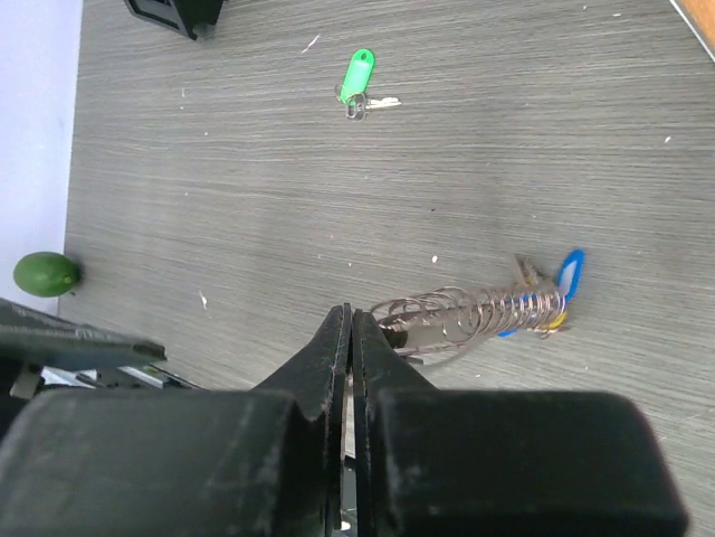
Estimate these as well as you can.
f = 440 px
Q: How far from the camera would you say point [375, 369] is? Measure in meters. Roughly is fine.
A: Close to 0.09 m.
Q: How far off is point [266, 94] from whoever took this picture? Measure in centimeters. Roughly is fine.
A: Its depth is about 44 cm.
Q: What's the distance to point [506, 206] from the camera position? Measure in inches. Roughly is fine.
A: That's 13 in.
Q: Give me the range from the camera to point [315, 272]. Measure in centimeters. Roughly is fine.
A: Point [315, 272] sits about 41 cm away.
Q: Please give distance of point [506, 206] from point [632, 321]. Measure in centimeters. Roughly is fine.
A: About 11 cm apart.
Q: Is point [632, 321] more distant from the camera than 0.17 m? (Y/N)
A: Y
